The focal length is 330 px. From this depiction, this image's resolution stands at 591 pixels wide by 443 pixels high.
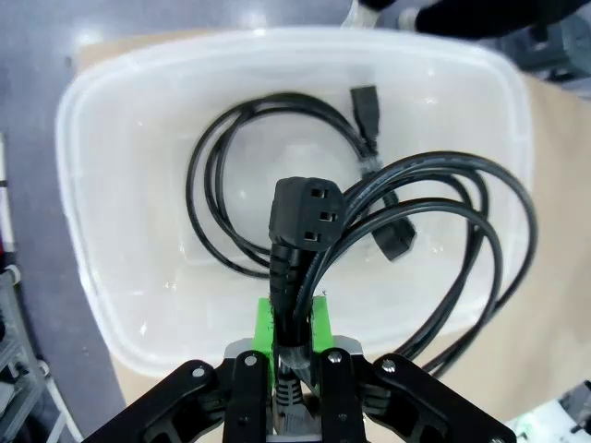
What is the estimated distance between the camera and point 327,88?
0.908 ft

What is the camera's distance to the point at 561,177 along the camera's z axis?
361 millimetres

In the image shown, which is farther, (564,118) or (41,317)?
(41,317)

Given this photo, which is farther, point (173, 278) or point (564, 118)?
point (564, 118)

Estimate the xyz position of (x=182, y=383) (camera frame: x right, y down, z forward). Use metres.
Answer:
(-0.034, 0.047, 0.090)

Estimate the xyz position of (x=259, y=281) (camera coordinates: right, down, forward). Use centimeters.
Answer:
(-3.4, 5.2, 31.3)

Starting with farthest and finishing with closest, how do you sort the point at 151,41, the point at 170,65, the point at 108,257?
1. the point at 151,41
2. the point at 108,257
3. the point at 170,65

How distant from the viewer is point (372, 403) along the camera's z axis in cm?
9.7

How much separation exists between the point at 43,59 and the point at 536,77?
1.524 m

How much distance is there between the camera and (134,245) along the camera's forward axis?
26.2 cm

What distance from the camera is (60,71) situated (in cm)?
96.7

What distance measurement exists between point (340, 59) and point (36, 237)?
4.630ft

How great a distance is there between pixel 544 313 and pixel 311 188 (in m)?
0.523

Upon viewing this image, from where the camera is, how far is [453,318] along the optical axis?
244 millimetres

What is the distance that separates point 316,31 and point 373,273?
0.223 metres

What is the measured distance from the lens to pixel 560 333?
44.5 centimetres

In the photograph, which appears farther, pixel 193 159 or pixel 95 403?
pixel 95 403

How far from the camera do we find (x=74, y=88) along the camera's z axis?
156mm

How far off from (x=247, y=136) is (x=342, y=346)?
216mm

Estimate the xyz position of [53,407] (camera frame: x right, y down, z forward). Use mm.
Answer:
(-1201, 897, 1171)

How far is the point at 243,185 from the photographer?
0.291 metres

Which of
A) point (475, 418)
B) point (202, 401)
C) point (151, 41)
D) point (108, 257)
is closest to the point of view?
point (475, 418)

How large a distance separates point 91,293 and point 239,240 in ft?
0.444
